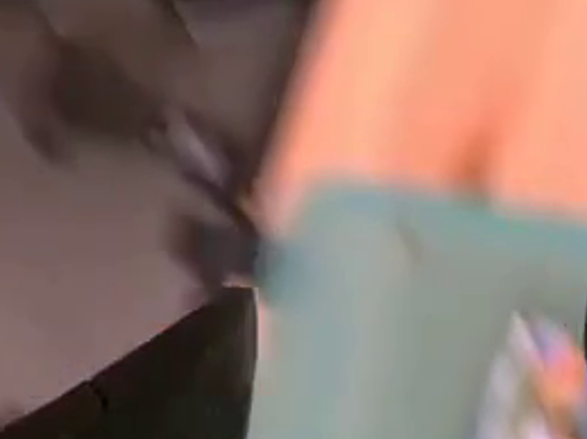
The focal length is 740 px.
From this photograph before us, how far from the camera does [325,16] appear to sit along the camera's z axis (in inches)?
12.43

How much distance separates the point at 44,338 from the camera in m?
1.133

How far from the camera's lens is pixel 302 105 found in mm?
314

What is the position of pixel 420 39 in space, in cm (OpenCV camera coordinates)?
(5.2, -7.4, 29.4)

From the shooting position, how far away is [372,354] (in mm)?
285

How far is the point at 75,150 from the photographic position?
114.3 centimetres

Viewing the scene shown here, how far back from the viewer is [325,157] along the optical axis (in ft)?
1.005

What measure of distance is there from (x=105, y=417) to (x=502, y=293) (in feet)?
0.720

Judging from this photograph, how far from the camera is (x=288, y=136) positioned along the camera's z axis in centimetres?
31.5

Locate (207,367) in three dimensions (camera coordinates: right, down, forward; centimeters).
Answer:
(-0.9, 1.6, 8.0)

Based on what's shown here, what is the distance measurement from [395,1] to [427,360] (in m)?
0.147

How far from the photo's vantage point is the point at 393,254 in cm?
28.7

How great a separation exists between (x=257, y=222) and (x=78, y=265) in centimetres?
85.8

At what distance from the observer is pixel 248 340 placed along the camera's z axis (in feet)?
0.319

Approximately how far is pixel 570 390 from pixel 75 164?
997 millimetres

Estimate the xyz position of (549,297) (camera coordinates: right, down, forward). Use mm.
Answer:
(92, 28, 258)

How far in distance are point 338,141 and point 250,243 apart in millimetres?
57

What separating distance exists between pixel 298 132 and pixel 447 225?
7.8 cm

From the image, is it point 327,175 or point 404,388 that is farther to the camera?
point 327,175

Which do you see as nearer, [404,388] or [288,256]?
[404,388]
